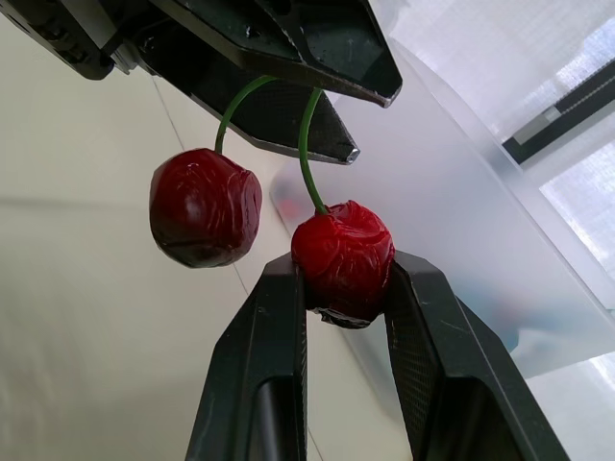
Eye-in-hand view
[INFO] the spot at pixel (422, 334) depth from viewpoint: 2.5 in
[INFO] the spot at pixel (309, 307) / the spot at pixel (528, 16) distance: 30.7 in
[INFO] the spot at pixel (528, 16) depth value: 25.4 in
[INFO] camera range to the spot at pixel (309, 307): 3.4 in
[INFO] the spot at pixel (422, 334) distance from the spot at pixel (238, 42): 2.3 in
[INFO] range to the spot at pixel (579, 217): 24.4 in
